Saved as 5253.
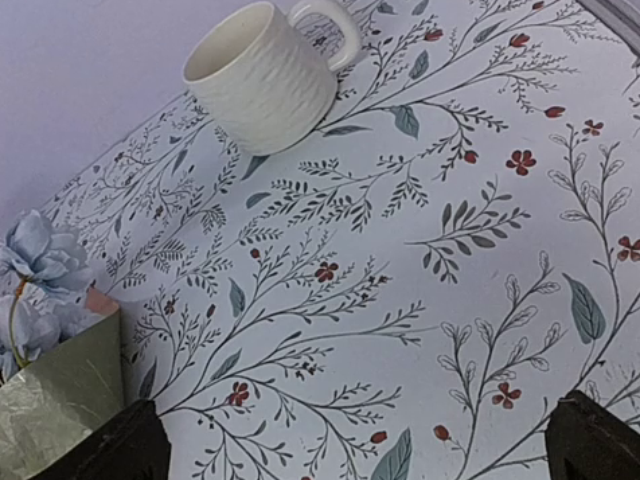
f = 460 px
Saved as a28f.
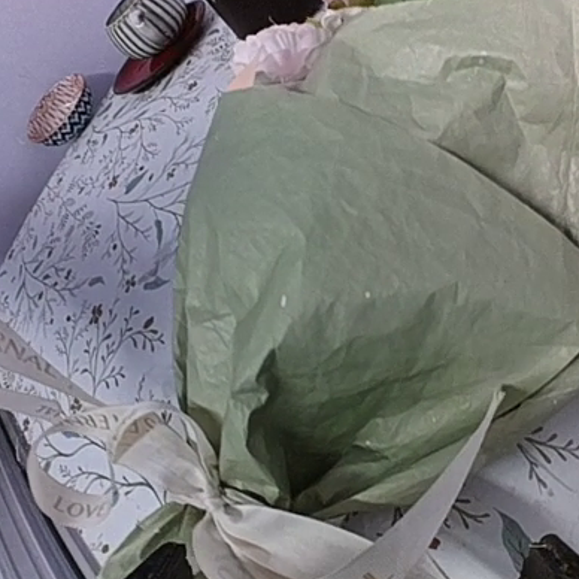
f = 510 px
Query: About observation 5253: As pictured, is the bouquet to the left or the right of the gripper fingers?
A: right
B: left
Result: B: left
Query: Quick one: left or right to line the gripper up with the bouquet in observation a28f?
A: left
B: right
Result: B: right
